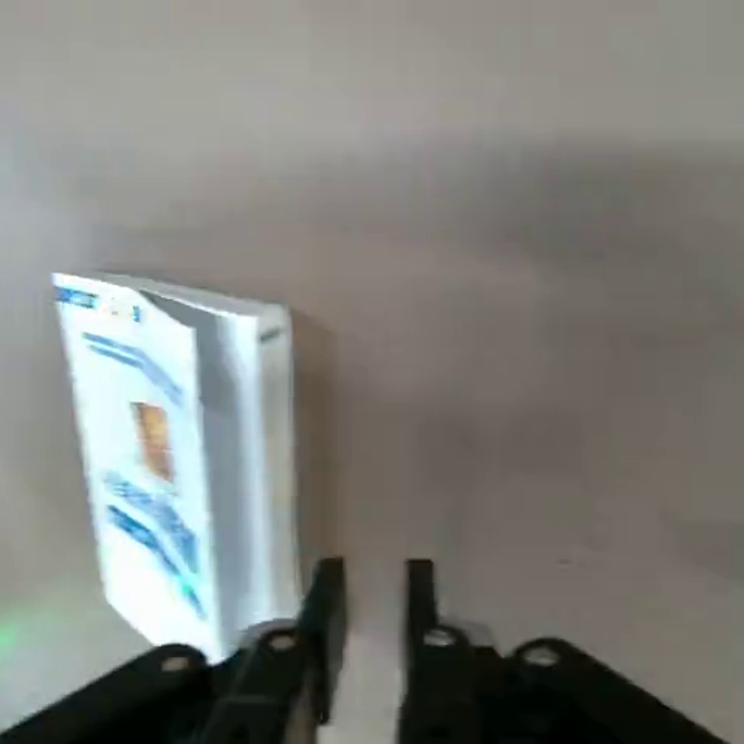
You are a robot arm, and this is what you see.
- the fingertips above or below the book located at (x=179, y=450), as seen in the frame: below
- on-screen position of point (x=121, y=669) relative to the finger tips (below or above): below
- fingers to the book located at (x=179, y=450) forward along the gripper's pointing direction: 14.5 centimeters
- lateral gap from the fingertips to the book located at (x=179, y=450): 10.9 centimeters to the left
